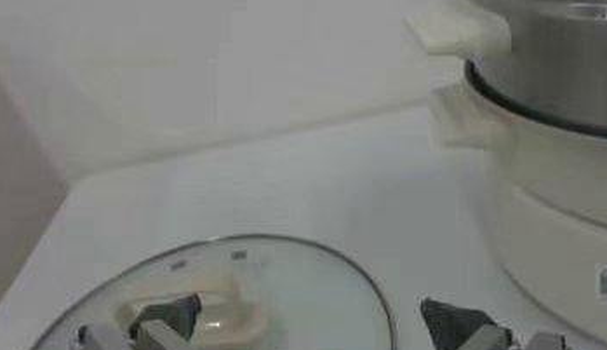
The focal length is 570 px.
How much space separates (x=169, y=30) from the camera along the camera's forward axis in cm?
66.2

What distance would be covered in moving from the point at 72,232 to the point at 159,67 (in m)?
0.218

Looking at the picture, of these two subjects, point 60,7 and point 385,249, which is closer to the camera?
point 385,249

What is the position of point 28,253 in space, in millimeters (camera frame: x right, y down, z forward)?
(-390, 111, 801)

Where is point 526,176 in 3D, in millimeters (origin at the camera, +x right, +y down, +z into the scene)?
(132, 1, 343)

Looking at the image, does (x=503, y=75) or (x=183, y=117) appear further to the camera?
(x=183, y=117)

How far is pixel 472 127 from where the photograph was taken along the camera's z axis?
1.141ft

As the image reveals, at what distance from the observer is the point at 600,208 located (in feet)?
0.996

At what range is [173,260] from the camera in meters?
0.511

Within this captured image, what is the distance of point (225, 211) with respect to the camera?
1.908ft

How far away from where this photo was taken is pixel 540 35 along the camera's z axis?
11.18 inches

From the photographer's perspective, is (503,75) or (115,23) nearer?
(503,75)

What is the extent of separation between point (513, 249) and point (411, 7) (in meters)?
0.361

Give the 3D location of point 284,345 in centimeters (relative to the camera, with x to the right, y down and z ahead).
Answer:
(-1.4, 11.9, 40.2)

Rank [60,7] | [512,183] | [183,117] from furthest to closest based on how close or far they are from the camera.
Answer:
[183,117]
[60,7]
[512,183]

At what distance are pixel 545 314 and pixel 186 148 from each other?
1.578 ft

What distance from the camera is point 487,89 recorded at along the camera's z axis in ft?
1.138

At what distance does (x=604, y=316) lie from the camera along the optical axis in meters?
0.333

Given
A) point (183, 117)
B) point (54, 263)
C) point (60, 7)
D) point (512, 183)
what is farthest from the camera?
point (183, 117)

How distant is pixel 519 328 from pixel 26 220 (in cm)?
65.8

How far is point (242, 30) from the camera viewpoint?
0.664m

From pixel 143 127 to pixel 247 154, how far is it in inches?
5.67

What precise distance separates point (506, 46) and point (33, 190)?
65.6 centimetres
